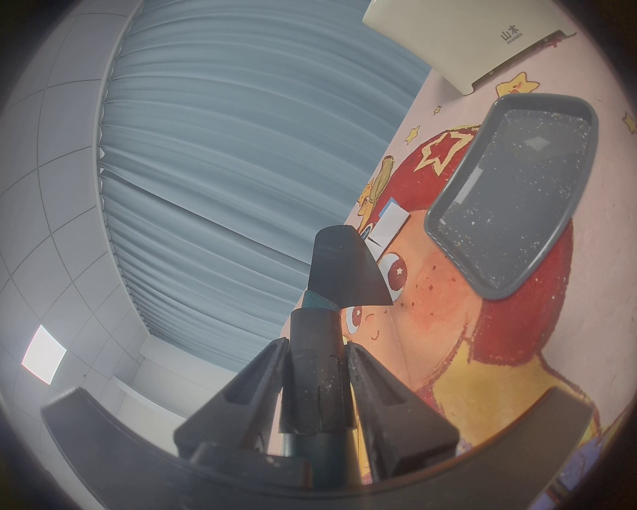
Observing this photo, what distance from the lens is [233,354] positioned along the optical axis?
7.015ft

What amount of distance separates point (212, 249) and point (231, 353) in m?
1.840

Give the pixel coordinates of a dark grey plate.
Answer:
(517, 193)

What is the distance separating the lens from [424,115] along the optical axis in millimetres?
227

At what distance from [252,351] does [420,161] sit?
8.160ft

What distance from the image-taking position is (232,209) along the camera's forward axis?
100.4 centimetres

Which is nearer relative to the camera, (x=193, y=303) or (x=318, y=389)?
(x=318, y=389)

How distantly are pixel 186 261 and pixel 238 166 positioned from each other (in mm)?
930

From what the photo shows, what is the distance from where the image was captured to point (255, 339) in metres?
1.806

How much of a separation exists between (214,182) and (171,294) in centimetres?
146.7

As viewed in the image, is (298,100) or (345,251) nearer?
(345,251)

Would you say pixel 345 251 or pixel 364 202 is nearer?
pixel 345 251

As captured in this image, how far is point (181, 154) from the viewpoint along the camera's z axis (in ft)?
2.667

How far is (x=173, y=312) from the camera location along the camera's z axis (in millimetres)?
1732

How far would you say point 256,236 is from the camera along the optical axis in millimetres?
1035

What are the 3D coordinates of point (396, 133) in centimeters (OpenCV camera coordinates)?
(18.3, -28.0, 32.9)

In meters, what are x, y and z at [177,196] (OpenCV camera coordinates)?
(-0.937, -0.387, 0.920)

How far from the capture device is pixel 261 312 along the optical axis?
152.2cm
